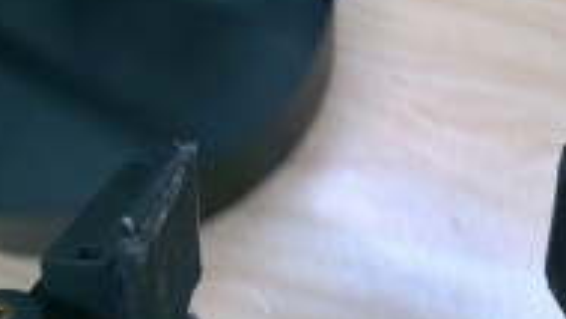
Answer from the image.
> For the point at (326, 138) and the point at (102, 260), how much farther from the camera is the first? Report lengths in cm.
The depth of the point at (326, 138) exceeds that of the point at (102, 260) by 12.7cm.
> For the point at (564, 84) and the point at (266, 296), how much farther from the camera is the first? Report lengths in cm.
The depth of the point at (564, 84) exceeds that of the point at (266, 296) by 2.9cm.
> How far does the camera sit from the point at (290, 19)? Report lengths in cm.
The camera is separated from the point at (290, 19) by 21.8cm.
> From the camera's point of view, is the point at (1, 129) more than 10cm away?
Yep.
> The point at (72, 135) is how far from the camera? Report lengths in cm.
The distance from the camera to the point at (72, 135) is 19.9cm.
